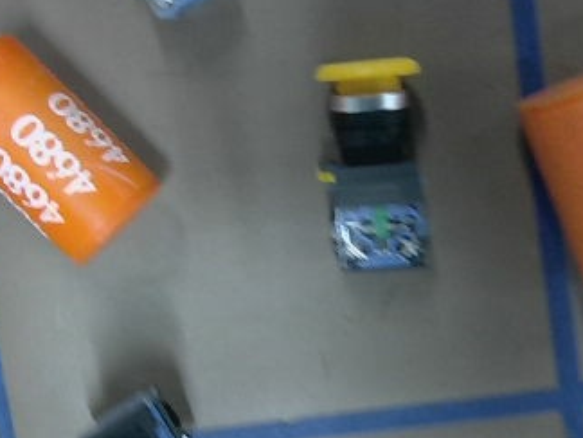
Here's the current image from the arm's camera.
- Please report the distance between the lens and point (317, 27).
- 33.7 cm
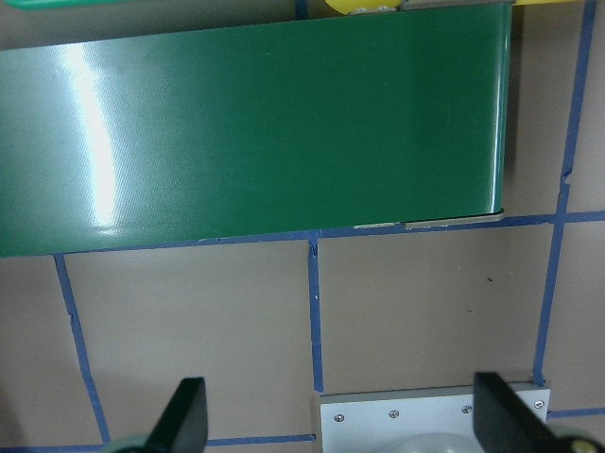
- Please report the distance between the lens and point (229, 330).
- 45.6 cm
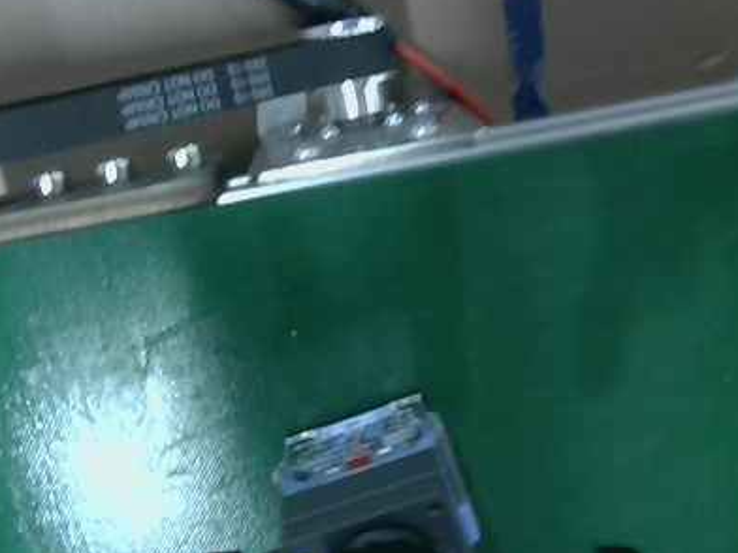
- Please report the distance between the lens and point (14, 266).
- 17.6 cm
